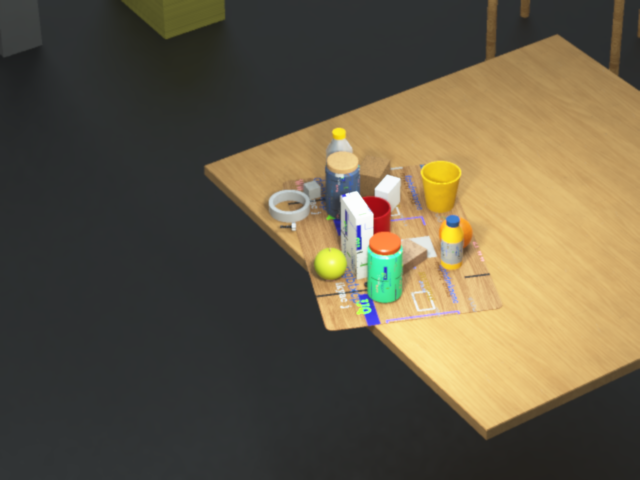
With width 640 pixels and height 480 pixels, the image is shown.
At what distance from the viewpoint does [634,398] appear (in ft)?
16.885

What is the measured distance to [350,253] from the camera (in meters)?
4.556

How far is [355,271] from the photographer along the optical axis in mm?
4553

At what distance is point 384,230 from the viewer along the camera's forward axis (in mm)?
4633

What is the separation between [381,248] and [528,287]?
1.165 ft

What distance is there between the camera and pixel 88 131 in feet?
20.107

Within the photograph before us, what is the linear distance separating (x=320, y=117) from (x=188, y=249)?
2.406ft

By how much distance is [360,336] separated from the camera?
5.354 metres

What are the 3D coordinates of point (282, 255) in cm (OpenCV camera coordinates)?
(-10.1, 4.2, 563.4)

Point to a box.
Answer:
(355, 233)

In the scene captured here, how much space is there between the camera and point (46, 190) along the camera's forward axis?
5.893 metres

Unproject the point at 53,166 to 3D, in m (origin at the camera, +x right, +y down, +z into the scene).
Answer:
(-0.766, -0.211, 5.987)

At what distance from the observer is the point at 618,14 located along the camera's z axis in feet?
19.805

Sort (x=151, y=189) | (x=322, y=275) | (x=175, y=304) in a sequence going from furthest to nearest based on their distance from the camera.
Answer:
(x=151, y=189) > (x=175, y=304) > (x=322, y=275)

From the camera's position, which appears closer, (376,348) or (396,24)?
(376,348)

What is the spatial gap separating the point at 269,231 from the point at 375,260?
391 millimetres

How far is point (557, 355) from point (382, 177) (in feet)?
2.180

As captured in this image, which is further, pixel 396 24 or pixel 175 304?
pixel 396 24
